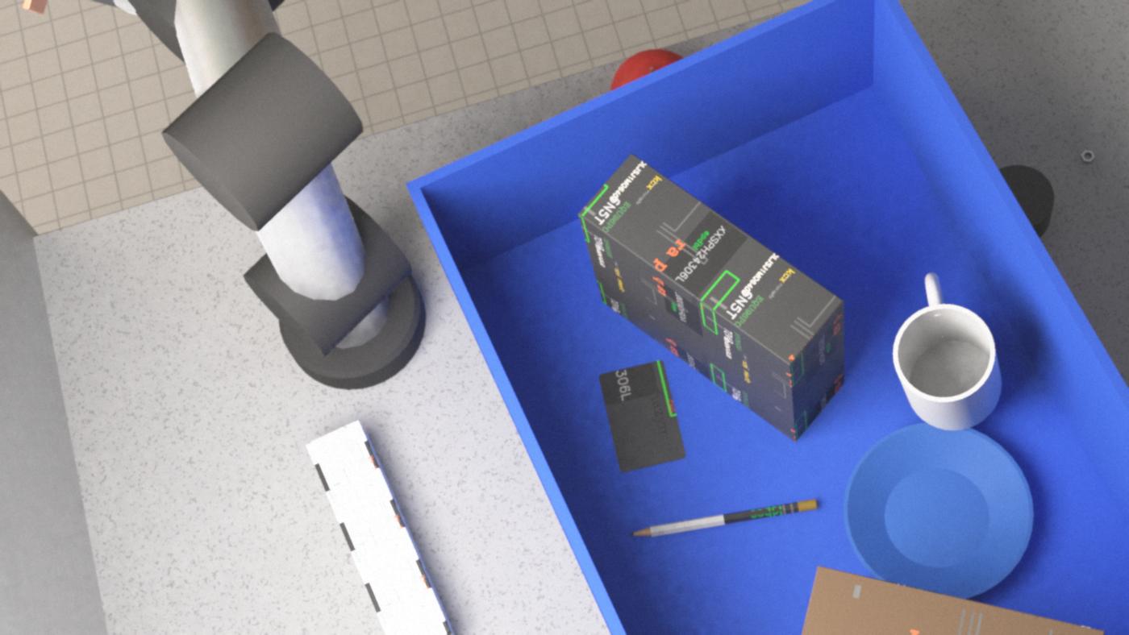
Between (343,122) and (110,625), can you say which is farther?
(110,625)

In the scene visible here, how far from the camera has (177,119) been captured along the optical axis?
1407 millimetres

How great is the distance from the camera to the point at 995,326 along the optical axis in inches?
67.91

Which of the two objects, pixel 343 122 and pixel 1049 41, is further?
pixel 1049 41

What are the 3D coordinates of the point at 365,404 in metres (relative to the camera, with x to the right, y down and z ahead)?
(-0.162, 0.071, 1.769)

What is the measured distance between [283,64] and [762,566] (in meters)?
0.562

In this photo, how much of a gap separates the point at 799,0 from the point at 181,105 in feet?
2.629

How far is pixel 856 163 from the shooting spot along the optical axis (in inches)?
70.61

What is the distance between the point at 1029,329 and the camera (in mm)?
1676

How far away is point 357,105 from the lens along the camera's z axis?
2758 millimetres

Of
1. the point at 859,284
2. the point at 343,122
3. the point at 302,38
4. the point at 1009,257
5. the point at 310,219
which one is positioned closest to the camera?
the point at 343,122

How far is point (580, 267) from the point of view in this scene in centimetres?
178.8

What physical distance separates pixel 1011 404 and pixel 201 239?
68.9 cm

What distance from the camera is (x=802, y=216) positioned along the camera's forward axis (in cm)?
178.1

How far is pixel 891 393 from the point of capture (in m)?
1.715

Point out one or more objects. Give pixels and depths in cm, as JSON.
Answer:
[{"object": "plate", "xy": [939, 510], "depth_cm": 167.0}, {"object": "mug", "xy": [947, 363], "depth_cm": 168.3}]

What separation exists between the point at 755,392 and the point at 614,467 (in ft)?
0.433

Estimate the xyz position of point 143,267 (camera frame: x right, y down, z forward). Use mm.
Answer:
(-357, -43, 1841)
